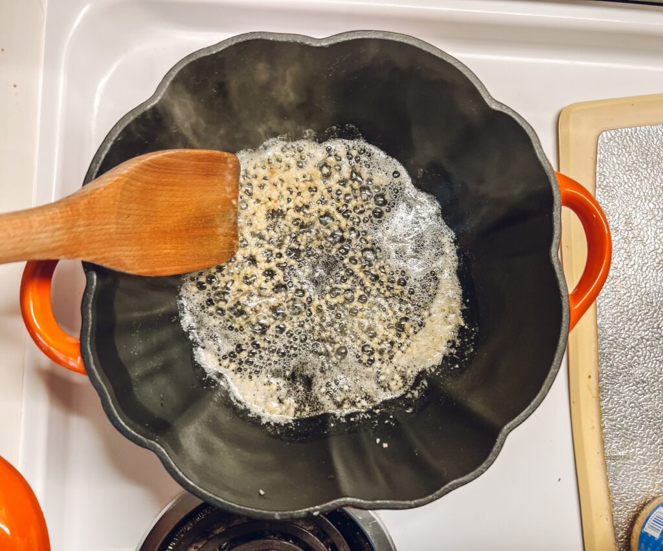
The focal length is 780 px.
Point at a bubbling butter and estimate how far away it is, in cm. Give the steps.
Location: (326, 283)
Edges: (258, 415), (392, 158)
Span in pixels = sqrt((392 - 258)**2 + (415 - 158)**2) = 290 px
Actual span ~ 17.1 cm
Distance from the camera = focal length * actual span / span in pixels = 780 * 17.1 / 290 = 46.0 cm
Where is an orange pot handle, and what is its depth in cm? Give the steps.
Location: (593, 245)
Edges: (575, 325), (583, 186)
Span in pixels = sqrt((583 - 575)**2 + (325 - 186)**2) = 139 px
Actual span ~ 6.9 cm
Distance from the camera = focal length * actual span / span in pixels = 780 * 6.9 / 139 = 38.7 cm
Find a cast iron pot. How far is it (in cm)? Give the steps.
Location: (471, 202)
Edges: (129, 438), (531, 131)
Span in pixels = sqrt((531 - 129)**2 + (438 - 131)**2) = 506 px
Actual span ~ 26.8 cm
Distance from the camera = focal length * actual span / span in pixels = 780 * 26.8 / 506 = 41.3 cm
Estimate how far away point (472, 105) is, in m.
0.409
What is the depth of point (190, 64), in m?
0.390
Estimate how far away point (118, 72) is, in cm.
45.4
